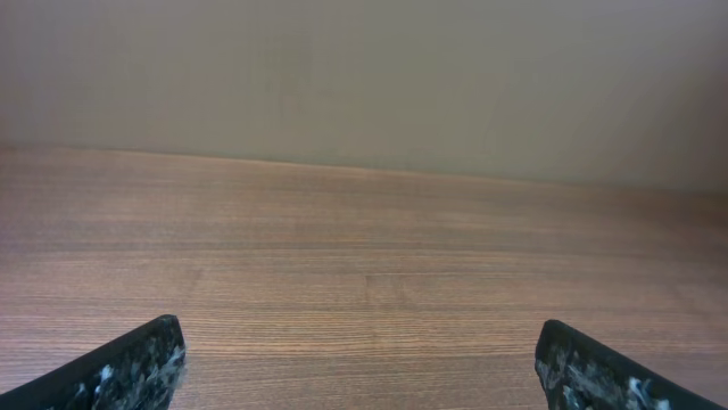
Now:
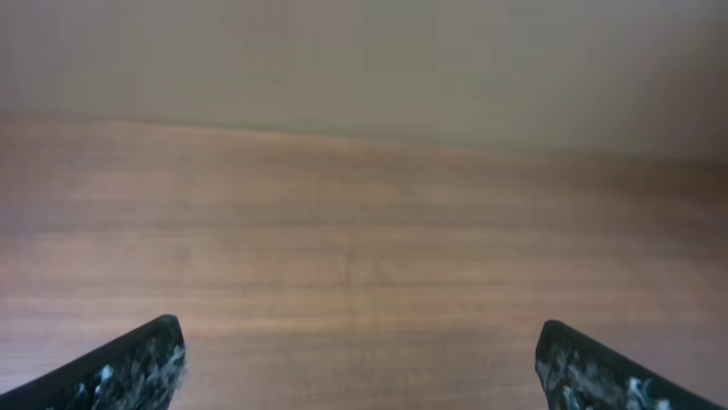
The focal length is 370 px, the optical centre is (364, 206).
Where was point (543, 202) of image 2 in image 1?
[565, 228]
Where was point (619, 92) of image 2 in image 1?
[632, 122]
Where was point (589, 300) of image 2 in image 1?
[628, 325]
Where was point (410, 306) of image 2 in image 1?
[434, 330]
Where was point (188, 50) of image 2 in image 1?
[208, 82]
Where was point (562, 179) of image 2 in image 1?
[582, 207]
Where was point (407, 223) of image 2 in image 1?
[426, 247]
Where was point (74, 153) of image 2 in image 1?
[91, 178]
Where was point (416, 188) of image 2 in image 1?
[434, 214]
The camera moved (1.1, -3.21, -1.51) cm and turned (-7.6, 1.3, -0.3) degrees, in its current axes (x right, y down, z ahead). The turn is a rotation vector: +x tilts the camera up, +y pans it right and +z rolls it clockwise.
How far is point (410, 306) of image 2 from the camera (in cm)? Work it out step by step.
In image 1: (434, 330)
Lens distortion: small
With the camera's turn undone = (434, 330) rotated by (7.6, -1.3, 0.3) degrees = (423, 277)
Parallax in y = 277 - 306 = -29 px
Pixels from centre = 277 - 206 = 71 px
Depth = (focal length · move down - pixels from centre · move ahead) / parallax = (370 · (-3.21) - 71 · (-1.51)) / (-29) = (-1187.7 - (-107.21)) / (-29) = -1080.49 / (-29) = 37.3 cm
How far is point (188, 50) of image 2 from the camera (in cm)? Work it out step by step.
In image 1: (208, 82)
Lens distortion: small
With the camera's turn undone = (208, 82) rotated by (7.6, -1.3, 0.3) degrees = (190, 22)
Parallax in y = 22 - 50 = -28 px
Pixels from centre = 22 - 206 = -184 px
Depth = (focal length · move down - pixels from centre · move ahead) / parallax = (370 · (-3.21) - (-184) · (-1.51)) / (-28) = (-1187.7 - 277.84) / (-28) = -1465.54 / (-28) = 52.3 cm
